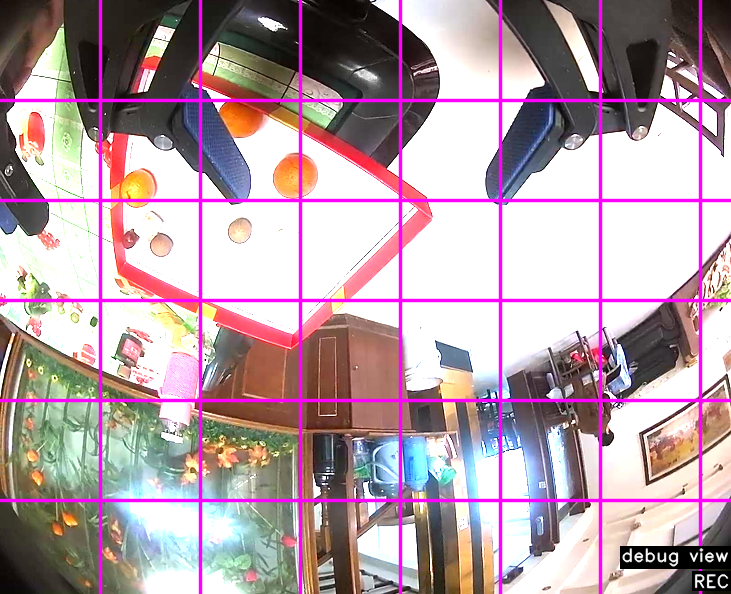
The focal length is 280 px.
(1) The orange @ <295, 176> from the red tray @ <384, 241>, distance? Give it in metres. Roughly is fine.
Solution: 0.1 m
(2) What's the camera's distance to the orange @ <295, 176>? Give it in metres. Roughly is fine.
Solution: 0.2 m
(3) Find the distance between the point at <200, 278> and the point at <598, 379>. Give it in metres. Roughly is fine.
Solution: 3.2 m
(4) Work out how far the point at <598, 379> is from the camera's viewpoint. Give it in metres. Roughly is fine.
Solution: 2.0 m
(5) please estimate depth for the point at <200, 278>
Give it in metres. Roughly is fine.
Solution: 0.3 m
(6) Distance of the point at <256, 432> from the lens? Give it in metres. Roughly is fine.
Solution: 1.2 m
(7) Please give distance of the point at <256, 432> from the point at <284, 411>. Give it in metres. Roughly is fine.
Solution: 0.2 m
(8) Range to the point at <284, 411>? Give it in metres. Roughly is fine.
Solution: 1.3 m
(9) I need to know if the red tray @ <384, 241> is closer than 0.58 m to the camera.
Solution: yep
